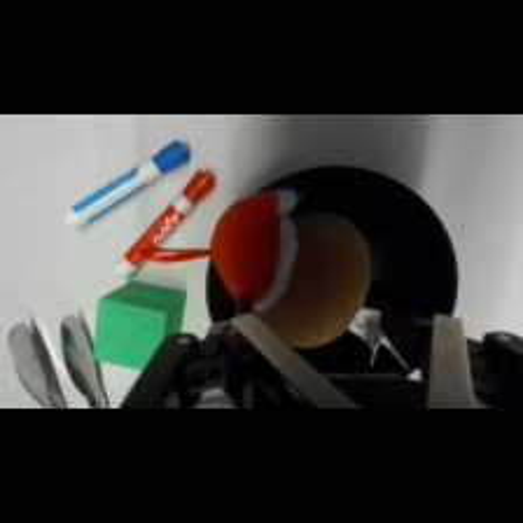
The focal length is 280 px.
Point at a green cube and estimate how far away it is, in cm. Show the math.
Position in the image: (141, 321)
Edges: (129, 368), (146, 283)
Size in pixels = sqrt((146 - 129)^2 + (368 - 283)^2) = 87 px
Actual size ≈ 7.4 cm
Depth = focal length * actual size / size in pixels = 280 * 7.4 / 87 = 23.8 cm
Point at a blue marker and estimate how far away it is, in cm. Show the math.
Position in the image: (129, 185)
Edges: (68, 223), (188, 146)
Size in pixels = sqrt((188 - 68)^2 + (223 - 146)^2) = 143 px
Actual size ≈ 12.5 cm
Depth = focal length * actual size / size in pixels = 280 * 12.5 / 143 = 24.5 cm
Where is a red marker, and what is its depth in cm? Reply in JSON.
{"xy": [173, 220], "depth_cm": 24.4}
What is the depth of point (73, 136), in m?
0.248
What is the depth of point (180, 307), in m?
0.261
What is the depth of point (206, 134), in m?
0.243
